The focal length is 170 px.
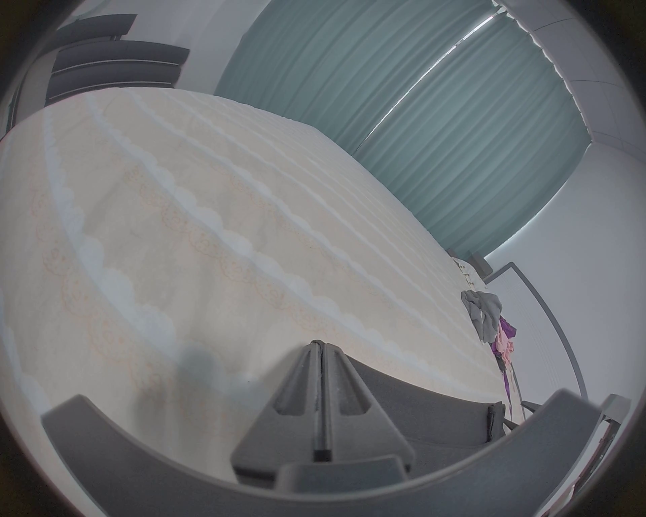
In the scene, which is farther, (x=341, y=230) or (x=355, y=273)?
(x=341, y=230)

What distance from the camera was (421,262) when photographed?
1.360 feet

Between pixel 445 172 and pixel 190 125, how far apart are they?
1706 mm

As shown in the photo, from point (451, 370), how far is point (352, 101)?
171.4cm

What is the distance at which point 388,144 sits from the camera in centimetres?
123.3

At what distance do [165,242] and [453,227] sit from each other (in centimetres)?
195.6

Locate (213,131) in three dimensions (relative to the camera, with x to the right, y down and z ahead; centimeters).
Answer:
(-15.9, -18.5, 19.2)

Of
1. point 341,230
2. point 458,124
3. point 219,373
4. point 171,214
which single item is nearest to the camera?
point 219,373

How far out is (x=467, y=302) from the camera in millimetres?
540

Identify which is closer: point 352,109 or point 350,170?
point 350,170

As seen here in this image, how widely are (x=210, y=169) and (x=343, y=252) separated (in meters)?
0.168

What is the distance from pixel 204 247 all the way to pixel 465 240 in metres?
2.083

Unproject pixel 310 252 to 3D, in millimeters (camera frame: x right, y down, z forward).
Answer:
(-12, -6, 164)

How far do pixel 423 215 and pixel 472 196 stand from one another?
20.10 inches

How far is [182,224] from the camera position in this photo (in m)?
0.097

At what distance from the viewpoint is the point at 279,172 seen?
22.6 centimetres

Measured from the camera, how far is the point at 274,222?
0.157m

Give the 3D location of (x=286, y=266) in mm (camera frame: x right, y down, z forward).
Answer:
(-29, 6, 136)

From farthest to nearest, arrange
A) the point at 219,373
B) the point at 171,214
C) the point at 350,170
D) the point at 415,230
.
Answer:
the point at 415,230 > the point at 350,170 > the point at 171,214 > the point at 219,373

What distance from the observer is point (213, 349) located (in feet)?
0.238

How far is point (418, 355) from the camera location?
171 mm

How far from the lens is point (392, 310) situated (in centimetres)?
19.2
